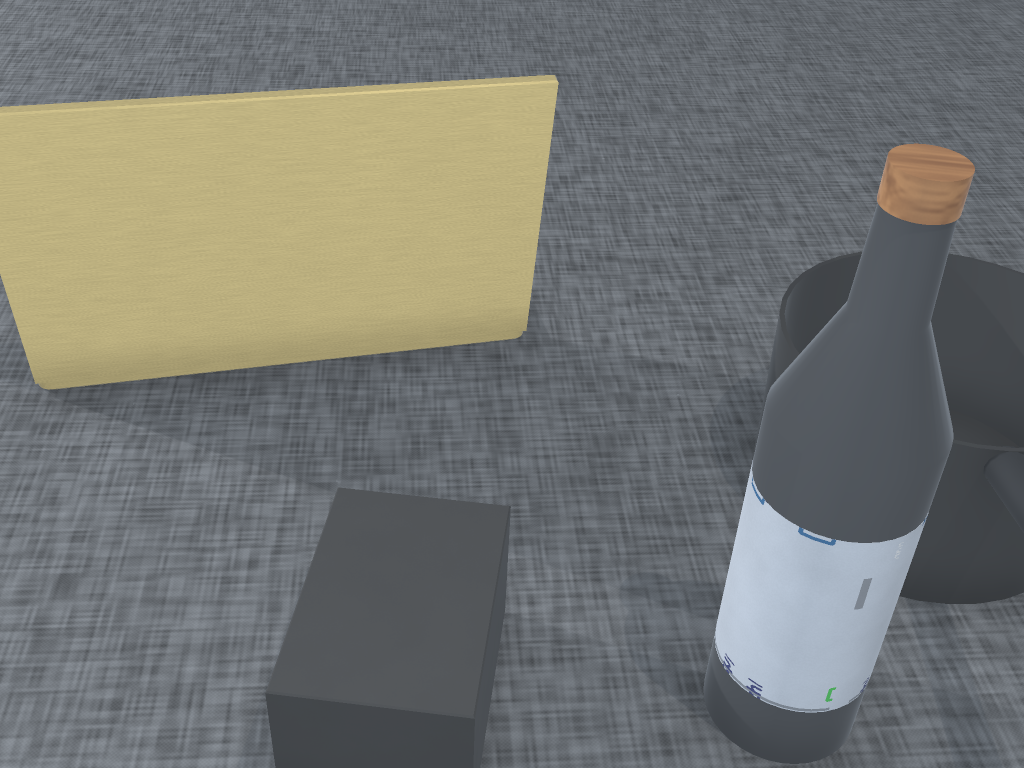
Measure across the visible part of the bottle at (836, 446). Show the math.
Actual size ≈ 7.3 cm
Endpoints: (762, 421), (938, 482)
Size in the image = √((938 − 762)² + (482 − 421)²) = 186 px
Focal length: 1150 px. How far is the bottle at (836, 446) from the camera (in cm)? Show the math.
Depth = focal length × actual size / size in the image = 1150 × 7.3 / 186 = 45.1 cm
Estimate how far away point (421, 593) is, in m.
0.530
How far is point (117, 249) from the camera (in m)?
0.694
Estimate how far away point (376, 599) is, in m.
0.526
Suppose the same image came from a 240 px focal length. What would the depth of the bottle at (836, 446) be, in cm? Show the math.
Depth = focal length × actual size / size in the image = 240 × 7.3 / 186 = 9.4 cm
